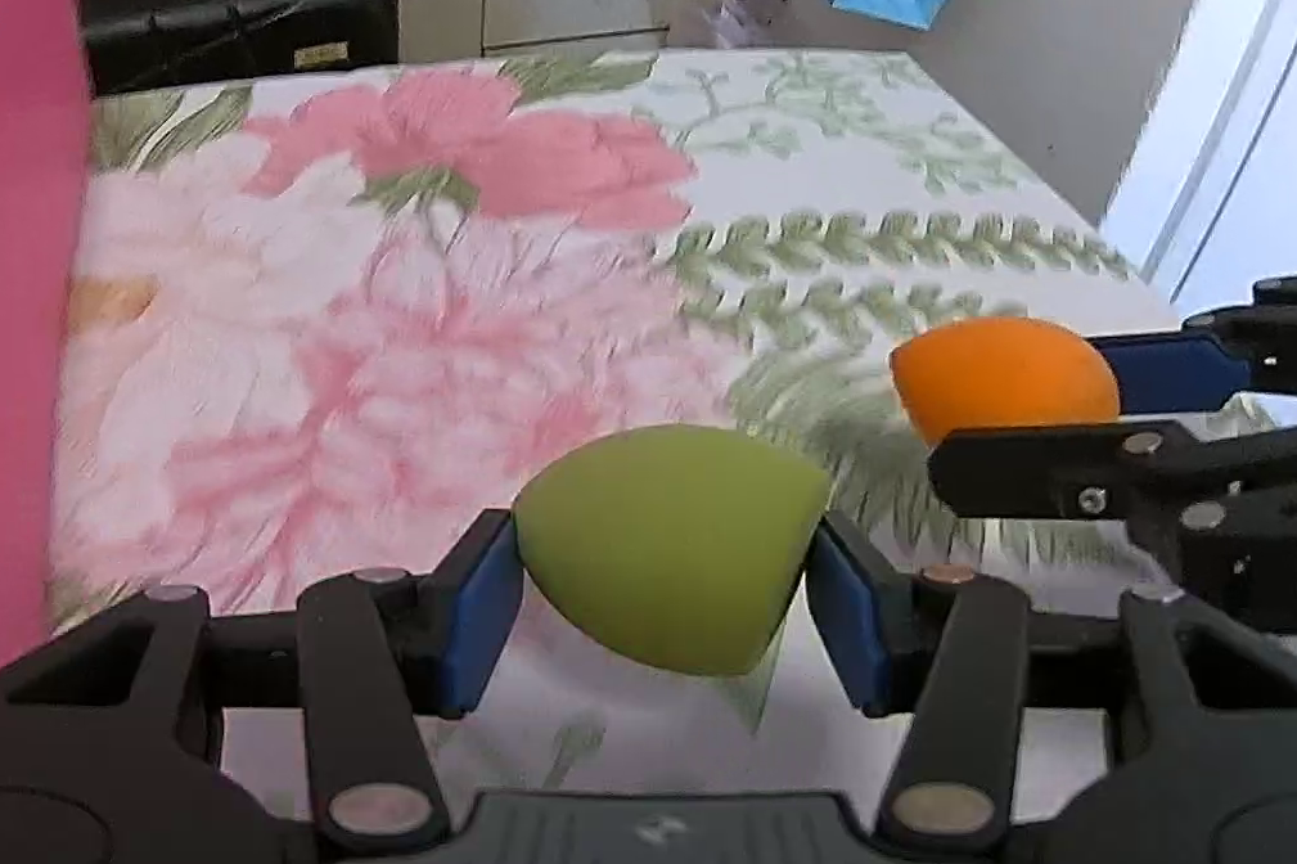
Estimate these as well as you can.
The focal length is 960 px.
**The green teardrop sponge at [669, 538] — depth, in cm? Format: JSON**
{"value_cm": 13.5}

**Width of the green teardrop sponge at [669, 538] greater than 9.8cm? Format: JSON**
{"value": false}

